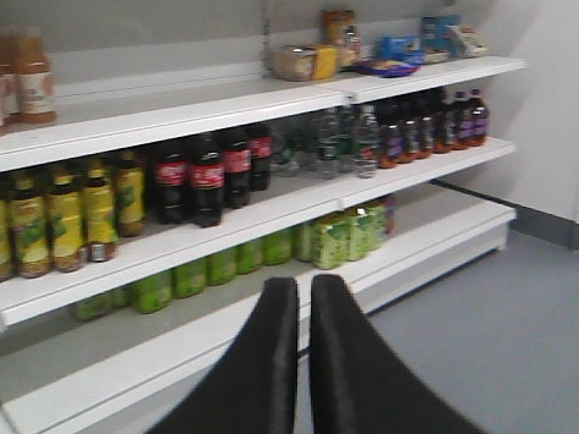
Measured from the camera, is pixel <287, 88> farther than pixel <452, 309>? Reply YES or NO.

NO

depth check: pixel <301, 99> beyond pixel <507, 138>? Reply YES or NO.

NO

For this image, is the camera closer to pixel <333, 75> or not, when compared with pixel <547, 181>? Reply YES or NO.

YES

I need the actual distance from pixel <547, 181> to pixel <452, 309>, not the on-screen one.

0.78 m

How far does the camera sit from pixel <431, 375>?

1.65 m

